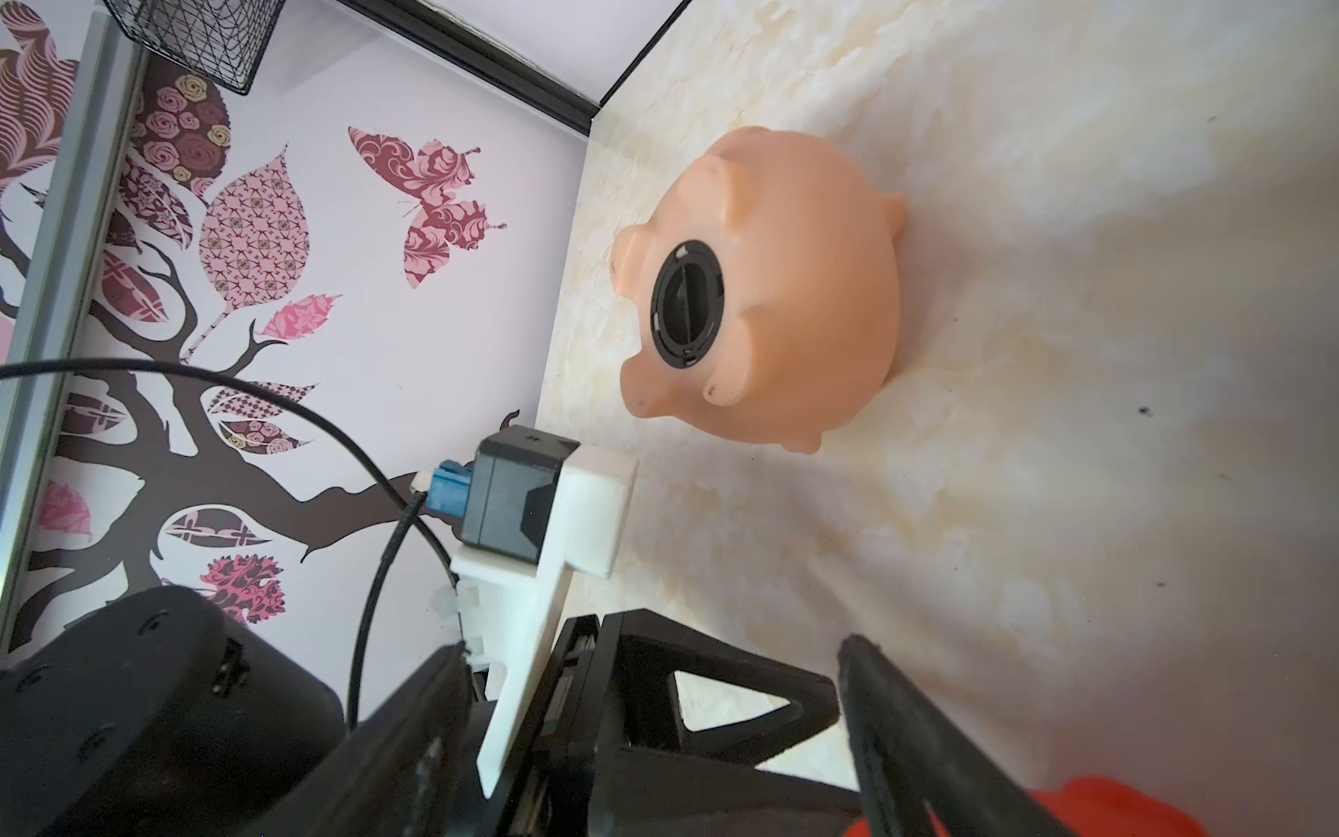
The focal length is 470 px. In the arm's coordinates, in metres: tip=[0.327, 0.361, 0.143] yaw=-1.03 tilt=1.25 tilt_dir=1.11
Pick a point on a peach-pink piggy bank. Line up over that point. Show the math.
Peach-pink piggy bank: at (755, 271)
Going straight down, the gripper lands at: (983, 666)
Error right in the picture ~ 0.008 m (measured parallel to the ground, though from here the point appears left of the landing spot)
Error up in the picture ~ 0.105 m
Picture right, in the arm's axes = (cos(yaw), sin(yaw)) = (cos(-1.03), sin(-1.03)) = (0.515, -0.857)
Picture up, in the arm's axes = (-sin(yaw), cos(yaw)) = (0.857, 0.515)
Move = error right * picture right + error up * picture up = 0.008 * (0.515, -0.857) + 0.105 * (0.857, 0.515) = (0.094, 0.047) m
Target = tip + move = (0.327, 0.361) + (0.094, 0.047) = (0.421, 0.408) m
Distance to move = sqrt(0.094**2 + 0.047**2) = 0.105 m
Lined up before the move (within 0.02 m)? 0.105 >= 0.02, so no
